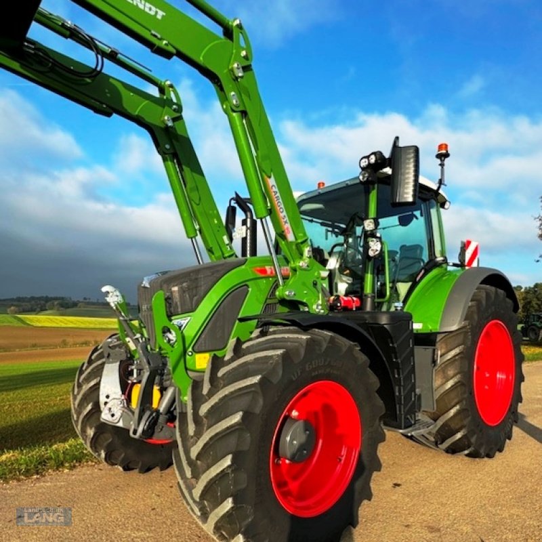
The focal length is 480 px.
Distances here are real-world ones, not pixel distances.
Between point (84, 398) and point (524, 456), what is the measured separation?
12.5 feet

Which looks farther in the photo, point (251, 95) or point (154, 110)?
point (154, 110)

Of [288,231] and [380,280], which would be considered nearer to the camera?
[288,231]

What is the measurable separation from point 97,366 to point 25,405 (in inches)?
297

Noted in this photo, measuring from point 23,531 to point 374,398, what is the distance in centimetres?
228

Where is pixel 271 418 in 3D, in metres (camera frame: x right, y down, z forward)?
(0.00, 0.77, 2.50)

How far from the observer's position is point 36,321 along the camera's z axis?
2426 inches

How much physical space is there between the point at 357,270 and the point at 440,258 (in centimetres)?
105

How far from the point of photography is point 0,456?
421 cm

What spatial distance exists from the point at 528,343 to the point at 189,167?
75.2 ft

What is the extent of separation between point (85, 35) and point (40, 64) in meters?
0.37

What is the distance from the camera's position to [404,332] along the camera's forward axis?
3467mm

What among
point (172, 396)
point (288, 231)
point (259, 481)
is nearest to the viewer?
point (259, 481)

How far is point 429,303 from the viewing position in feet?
13.8

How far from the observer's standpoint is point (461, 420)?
395 cm

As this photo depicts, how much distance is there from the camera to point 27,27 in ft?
9.41

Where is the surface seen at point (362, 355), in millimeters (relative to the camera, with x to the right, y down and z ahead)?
(575, 532, 3023)

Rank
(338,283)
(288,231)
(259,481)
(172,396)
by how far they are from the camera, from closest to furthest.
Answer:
(259,481), (172,396), (288,231), (338,283)

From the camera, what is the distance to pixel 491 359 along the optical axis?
4.76 meters

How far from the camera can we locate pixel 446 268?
4922 mm

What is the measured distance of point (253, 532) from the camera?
235cm

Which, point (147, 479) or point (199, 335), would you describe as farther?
point (147, 479)

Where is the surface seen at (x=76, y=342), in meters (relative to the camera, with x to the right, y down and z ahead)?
(-17.50, 6.42, 43.03)
